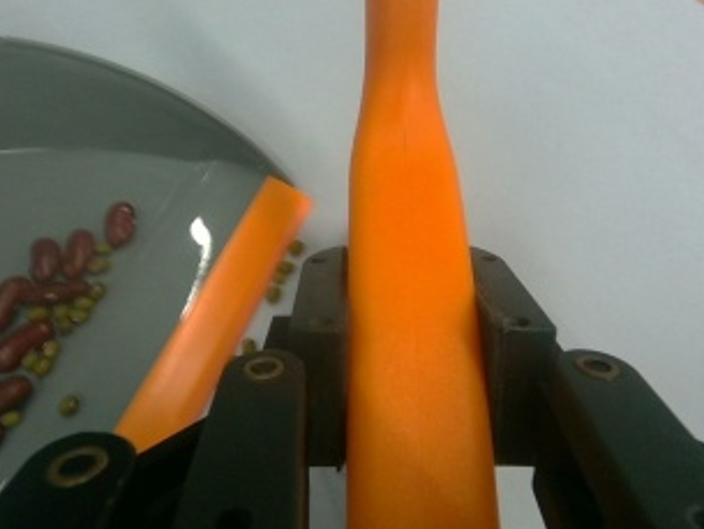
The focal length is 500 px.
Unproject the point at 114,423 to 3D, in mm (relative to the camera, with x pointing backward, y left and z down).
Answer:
(-137, 65, 43)

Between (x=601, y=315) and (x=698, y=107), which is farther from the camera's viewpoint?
(x=698, y=107)

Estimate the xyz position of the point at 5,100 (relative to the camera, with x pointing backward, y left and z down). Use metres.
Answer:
(-0.161, 0.112, -0.053)

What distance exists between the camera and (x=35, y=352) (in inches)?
5.61

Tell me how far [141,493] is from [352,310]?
0.138 ft

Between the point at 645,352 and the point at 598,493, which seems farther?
the point at 645,352

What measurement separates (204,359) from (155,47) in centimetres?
13.3

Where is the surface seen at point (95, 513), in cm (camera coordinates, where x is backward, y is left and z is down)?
(-5.1, 2.6, 2.5)

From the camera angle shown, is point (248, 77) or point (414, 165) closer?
point (414, 165)

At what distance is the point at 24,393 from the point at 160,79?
12.1 centimetres

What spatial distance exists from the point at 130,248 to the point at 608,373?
141mm

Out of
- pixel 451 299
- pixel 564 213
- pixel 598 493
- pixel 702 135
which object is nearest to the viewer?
pixel 598 493

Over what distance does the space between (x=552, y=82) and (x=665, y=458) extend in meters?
0.19

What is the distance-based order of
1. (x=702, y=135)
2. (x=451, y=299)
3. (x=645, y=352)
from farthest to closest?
(x=702, y=135)
(x=645, y=352)
(x=451, y=299)

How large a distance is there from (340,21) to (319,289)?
16.4cm

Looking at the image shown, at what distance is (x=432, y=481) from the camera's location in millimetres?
70

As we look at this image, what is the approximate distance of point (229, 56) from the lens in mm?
199

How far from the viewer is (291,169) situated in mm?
178

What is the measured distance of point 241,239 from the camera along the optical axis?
6.05 inches

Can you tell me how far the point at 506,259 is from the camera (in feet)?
0.56

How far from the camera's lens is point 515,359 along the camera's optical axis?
0.08m

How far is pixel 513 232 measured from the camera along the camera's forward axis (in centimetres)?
17.5

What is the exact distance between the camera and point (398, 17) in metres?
0.11
